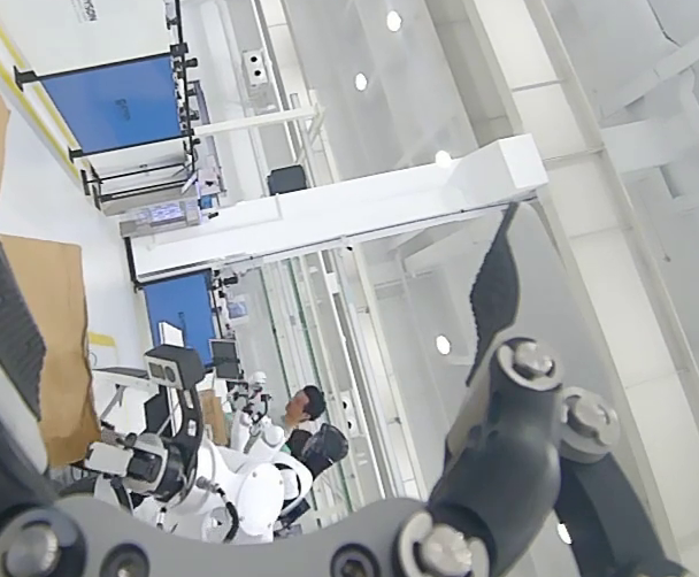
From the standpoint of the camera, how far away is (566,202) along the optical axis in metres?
5.16

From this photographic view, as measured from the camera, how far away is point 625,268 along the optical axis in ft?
17.20

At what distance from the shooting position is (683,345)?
5.22 metres

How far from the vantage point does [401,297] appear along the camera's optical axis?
7775 millimetres

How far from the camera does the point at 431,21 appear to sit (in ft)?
19.56

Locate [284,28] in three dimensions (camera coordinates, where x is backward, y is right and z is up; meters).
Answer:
(-7.110, -0.828, 3.571)

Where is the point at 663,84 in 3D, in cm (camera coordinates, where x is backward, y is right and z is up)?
(-479.1, 260.8, 169.6)

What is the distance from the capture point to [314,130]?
749.3 centimetres

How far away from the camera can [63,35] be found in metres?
2.75

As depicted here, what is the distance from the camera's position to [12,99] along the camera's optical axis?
2.95 meters

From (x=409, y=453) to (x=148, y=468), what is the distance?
7.46m

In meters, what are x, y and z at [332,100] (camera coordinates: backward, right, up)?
(-7.396, -0.186, 2.575)

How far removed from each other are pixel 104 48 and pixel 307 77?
462.7cm

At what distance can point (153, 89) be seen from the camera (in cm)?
358.8
